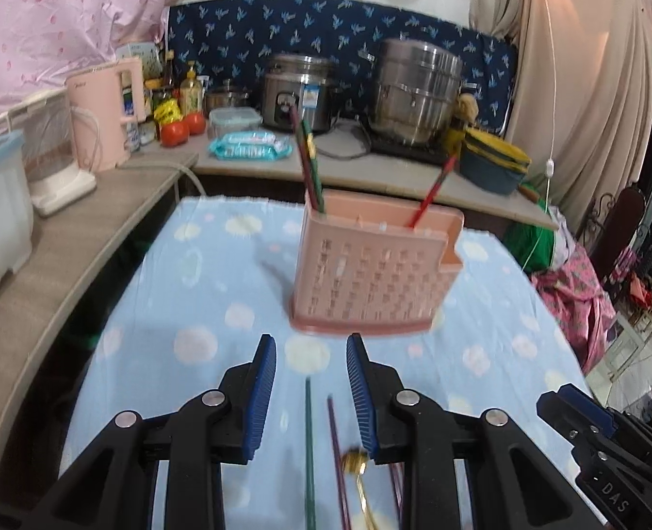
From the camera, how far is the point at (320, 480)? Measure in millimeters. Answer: About 212mm from the camera.
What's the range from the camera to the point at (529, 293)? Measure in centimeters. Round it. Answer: 48cm or so.
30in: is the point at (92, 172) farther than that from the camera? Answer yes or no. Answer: No
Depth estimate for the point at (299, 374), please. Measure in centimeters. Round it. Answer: Close to 29cm.
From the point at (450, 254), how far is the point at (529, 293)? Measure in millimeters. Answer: My estimate is 282mm.
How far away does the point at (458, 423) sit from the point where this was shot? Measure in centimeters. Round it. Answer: It's roughly 7cm from the lens.
